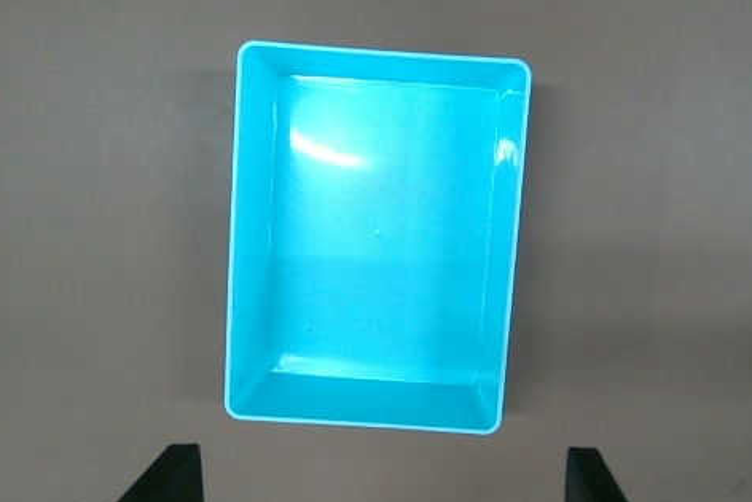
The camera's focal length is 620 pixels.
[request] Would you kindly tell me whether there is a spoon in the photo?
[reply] No, there is no spoon to be seen in the photo.
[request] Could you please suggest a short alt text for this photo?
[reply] Empty tray seen from above
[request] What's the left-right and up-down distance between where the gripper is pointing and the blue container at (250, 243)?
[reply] 146 millimetres left; 33 millimetres up
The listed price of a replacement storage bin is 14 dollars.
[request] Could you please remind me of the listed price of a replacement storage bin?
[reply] 14 dollars
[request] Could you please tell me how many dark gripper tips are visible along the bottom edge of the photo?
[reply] There are two dark gripper tips visible.
